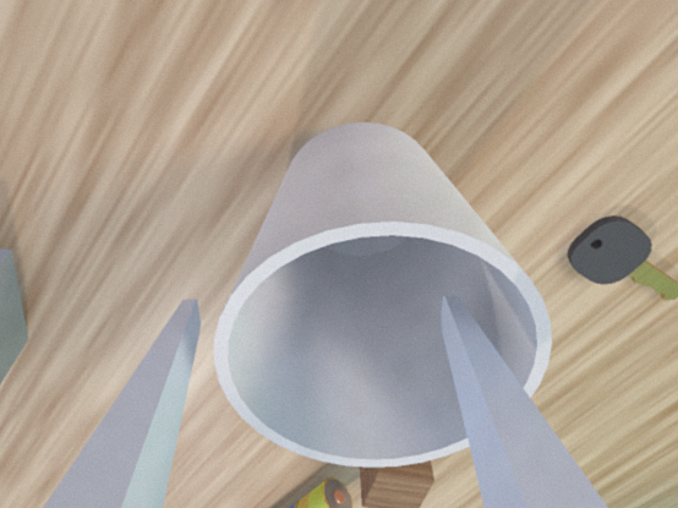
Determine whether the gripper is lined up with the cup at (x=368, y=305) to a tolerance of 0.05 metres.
yes
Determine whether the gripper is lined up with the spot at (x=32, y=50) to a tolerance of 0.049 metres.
no
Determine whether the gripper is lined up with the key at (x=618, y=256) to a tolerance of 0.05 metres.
no
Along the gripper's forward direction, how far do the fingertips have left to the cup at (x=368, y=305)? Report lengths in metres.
0.027 metres
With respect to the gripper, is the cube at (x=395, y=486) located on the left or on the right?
right
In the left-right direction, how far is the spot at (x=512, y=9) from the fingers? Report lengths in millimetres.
right 54 millimetres
